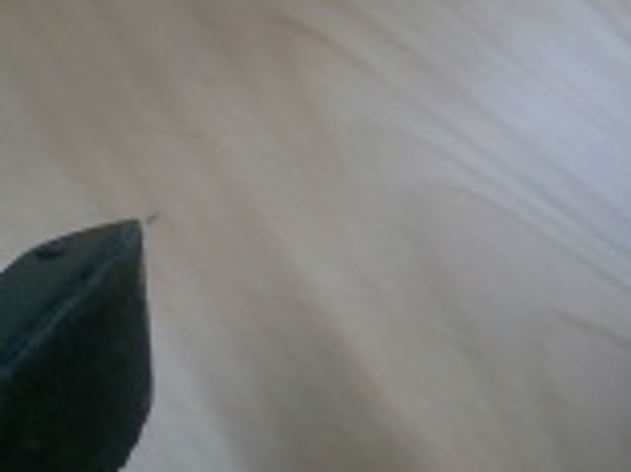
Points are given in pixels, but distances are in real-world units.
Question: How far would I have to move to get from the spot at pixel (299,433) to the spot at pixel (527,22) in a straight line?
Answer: 3.2 in

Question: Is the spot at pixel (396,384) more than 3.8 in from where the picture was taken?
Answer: yes

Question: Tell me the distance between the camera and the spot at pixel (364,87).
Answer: 6.2 in

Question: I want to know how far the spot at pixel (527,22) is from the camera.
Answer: 6.2 in

